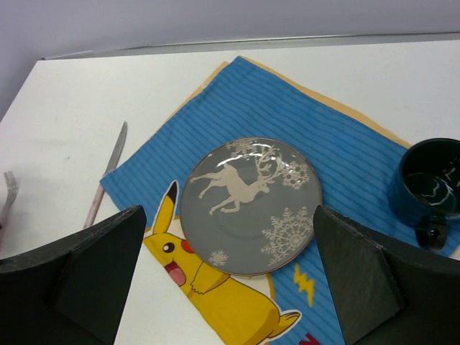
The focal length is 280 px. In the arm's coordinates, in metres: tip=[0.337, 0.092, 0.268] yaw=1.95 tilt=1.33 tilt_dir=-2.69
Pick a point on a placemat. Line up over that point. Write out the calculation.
Placemat: pixel (282, 307)
Where the gripper would land: (284, 271)
Gap right in the picture ~ -0.007 m
Gap up in the picture ~ -0.044 m
Picture right, in the arm's axes = (cos(yaw), sin(yaw)) = (cos(1.95), sin(1.95)) = (-0.370, 0.929)
Picture up, in the arm's axes = (-sin(yaw), cos(yaw)) = (-0.929, -0.370)
Move = gap right * picture right + gap up * picture up = -0.007 * (-0.370, 0.929) + (-0.044) * (-0.929, -0.370) = (0.043, 0.010) m
Goal = tip + move = (0.337, 0.092) + (0.043, 0.010) = (0.380, 0.102) m
Length of the move = sqrt(0.043**2 + 0.010**2) = 0.044 m
Lined up already (within 0.02 m)? 0.044 >= 0.02, so no
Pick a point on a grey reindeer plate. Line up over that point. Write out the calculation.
Grey reindeer plate: pixel (251, 195)
Where the gripper would land: (284, 271)
Gap right in the picture ~ -0.040 m
Gap up in the picture ~ 0.111 m
Picture right, in the arm's axes = (cos(yaw), sin(yaw)) = (cos(1.95), sin(1.95)) = (-0.370, 0.929)
Picture up, in the arm's axes = (-sin(yaw), cos(yaw)) = (-0.929, -0.370)
Move = gap right * picture right + gap up * picture up = -0.040 * (-0.370, 0.929) + 0.111 * (-0.929, -0.370) = (-0.088, -0.078) m
Goal = tip + move = (0.337, 0.092) + (-0.088, -0.078) = (0.249, 0.014) m
Length of the move = sqrt((-0.088)**2 + (-0.078)**2) = 0.118 m
Lined up already (within 0.02 m)? 0.118 >= 0.02, so no
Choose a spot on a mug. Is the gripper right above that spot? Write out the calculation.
Mug: pixel (424, 193)
Where the gripper would land: (284, 271)
Gap right in the picture ~ 0.190 m
Gap up in the picture ~ 0.090 m
Picture right, in the arm's axes = (cos(yaw), sin(yaw)) = (cos(1.95), sin(1.95)) = (-0.370, 0.929)
Picture up, in the arm's axes = (-sin(yaw), cos(yaw)) = (-0.929, -0.370)
Move = gap right * picture right + gap up * picture up = 0.190 * (-0.370, 0.929) + 0.090 * (-0.929, -0.370) = (-0.154, 0.143) m
Goal = tip + move = (0.337, 0.092) + (-0.154, 0.143) = (0.183, 0.235) m
Length of the move = sqrt((-0.154)**2 + 0.143**2) = 0.210 m
Lined up (within 0.02 m)? 0.210 >= 0.02, so no
